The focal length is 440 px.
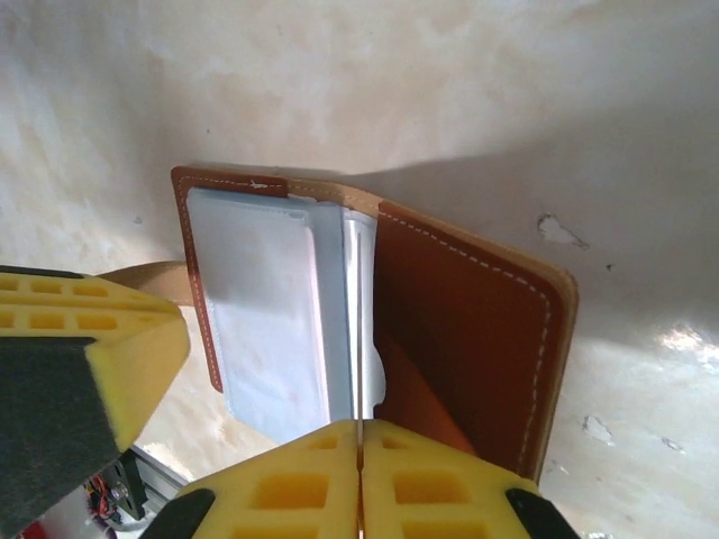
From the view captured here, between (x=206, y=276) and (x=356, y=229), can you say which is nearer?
(x=356, y=229)

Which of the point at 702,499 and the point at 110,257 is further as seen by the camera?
the point at 110,257

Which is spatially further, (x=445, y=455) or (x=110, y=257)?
(x=110, y=257)

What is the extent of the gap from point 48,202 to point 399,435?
261 mm

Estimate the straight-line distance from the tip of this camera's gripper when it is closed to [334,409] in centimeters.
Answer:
5.7

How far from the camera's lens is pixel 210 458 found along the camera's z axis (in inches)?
9.90

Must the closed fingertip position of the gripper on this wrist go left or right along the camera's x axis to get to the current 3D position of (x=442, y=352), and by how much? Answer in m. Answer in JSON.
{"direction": "right", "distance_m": 0.023}

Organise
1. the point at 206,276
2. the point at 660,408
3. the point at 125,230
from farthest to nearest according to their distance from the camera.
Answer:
the point at 125,230 > the point at 206,276 > the point at 660,408

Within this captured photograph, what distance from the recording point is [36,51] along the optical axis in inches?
7.89

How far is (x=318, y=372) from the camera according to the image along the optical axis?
143 mm

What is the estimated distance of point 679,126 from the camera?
83 millimetres

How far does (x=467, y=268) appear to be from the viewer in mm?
113

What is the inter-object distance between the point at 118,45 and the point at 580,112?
16.6 cm

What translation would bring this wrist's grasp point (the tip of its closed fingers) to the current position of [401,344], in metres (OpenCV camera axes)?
(0.012, -0.015, 0.039)

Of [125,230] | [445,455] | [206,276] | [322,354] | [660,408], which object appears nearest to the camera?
[445,455]

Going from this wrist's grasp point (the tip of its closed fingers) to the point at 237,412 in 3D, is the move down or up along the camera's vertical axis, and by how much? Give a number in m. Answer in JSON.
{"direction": "down", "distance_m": 0.022}

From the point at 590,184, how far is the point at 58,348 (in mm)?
130

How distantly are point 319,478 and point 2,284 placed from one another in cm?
12.3

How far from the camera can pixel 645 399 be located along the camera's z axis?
0.105 meters

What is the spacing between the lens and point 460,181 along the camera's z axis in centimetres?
11.1

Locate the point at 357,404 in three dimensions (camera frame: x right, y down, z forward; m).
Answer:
(-0.001, 0.044, 0.149)

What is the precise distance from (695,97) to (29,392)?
15.6 centimetres

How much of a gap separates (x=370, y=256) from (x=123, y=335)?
0.073 metres

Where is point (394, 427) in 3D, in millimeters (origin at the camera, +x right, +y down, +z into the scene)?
(7, 29, 85)

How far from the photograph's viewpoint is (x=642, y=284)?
0.317 ft

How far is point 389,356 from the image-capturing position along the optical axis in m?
0.137

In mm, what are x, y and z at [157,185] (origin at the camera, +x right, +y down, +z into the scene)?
(-85, -37, 185)
